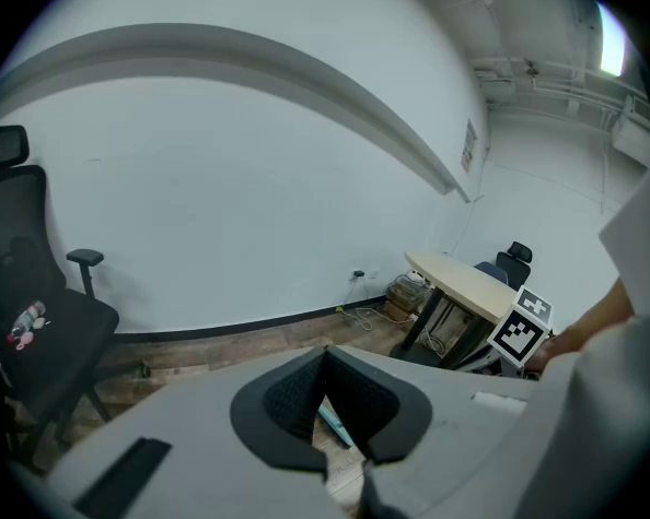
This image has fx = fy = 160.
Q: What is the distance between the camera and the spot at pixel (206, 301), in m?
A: 0.788 metres.
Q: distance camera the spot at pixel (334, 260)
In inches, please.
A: 45.6 inches.
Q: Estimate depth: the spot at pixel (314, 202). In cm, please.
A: 88.9 centimetres.
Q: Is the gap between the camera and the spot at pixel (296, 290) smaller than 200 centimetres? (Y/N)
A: Y.
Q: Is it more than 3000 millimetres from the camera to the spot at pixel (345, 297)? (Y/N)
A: N.
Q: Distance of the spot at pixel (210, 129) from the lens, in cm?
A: 49.0 centimetres.
